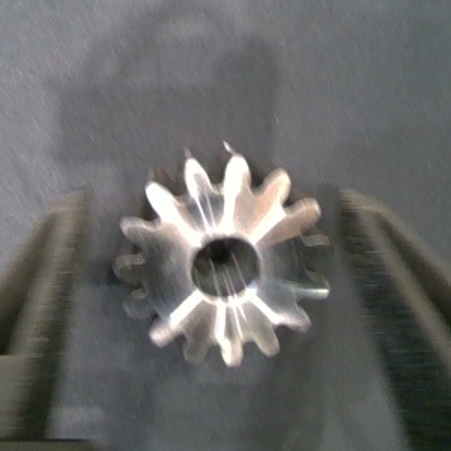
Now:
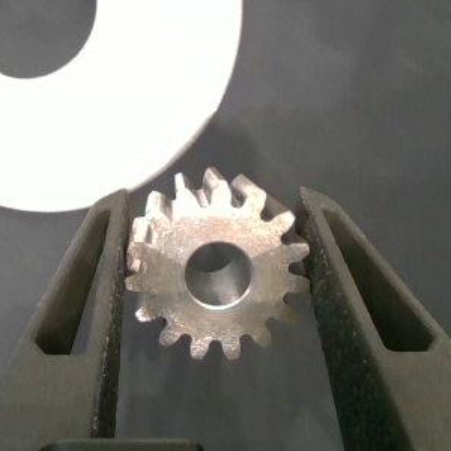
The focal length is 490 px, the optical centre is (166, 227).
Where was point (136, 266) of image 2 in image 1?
moved
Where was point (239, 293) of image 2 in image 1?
moved
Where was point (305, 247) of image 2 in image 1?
on the gripper
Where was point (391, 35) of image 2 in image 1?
out of view
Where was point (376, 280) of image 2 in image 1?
on the gripper
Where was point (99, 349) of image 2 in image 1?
on the gripper
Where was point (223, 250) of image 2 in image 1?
moved
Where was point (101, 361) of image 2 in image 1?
on the gripper
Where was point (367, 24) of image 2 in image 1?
out of view
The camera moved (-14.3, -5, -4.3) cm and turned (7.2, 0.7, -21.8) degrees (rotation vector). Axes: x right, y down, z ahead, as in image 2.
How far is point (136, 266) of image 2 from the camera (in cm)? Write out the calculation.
Same point in image 1: it moved, so can't triangulate
Depth by eye: about 10.5 cm
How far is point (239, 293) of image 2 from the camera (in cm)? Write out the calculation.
Same point in image 1: it moved, so can't triangulate
Depth by eye: about 10.9 cm
